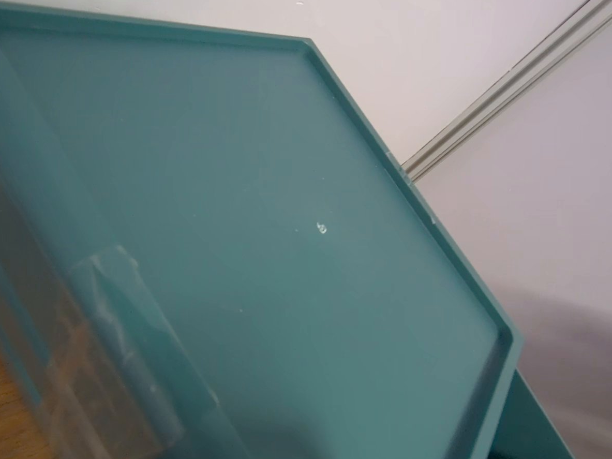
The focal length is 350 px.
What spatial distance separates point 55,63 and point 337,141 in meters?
0.126

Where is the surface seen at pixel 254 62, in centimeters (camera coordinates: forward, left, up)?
(17.7, 2.6, 7.5)

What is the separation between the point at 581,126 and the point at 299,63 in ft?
1.648

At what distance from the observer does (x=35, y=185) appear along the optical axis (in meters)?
0.077

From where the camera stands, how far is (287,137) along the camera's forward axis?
0.538 feet

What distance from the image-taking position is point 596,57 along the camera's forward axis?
0.534 metres

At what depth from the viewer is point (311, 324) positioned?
4.60 inches

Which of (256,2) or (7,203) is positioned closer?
(7,203)

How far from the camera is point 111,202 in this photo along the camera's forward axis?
0.093 meters

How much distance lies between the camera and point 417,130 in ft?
2.023

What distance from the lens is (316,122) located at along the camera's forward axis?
7.33 inches

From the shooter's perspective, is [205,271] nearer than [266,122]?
Yes

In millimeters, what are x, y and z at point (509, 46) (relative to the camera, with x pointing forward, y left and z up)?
(527, -261, 222)

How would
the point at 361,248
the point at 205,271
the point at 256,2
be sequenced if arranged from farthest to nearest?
the point at 256,2 → the point at 361,248 → the point at 205,271

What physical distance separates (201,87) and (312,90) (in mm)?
75

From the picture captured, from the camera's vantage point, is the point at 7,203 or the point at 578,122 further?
the point at 578,122

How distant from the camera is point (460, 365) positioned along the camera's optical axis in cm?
16.1

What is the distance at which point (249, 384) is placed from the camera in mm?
91

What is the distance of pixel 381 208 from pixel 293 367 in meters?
0.104

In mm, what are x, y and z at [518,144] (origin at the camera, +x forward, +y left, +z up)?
(584, -311, 115)

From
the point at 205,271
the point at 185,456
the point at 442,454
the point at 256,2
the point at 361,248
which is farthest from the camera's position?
the point at 256,2

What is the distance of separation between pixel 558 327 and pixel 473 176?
9.74 inches

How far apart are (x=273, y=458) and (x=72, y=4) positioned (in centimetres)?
28.3
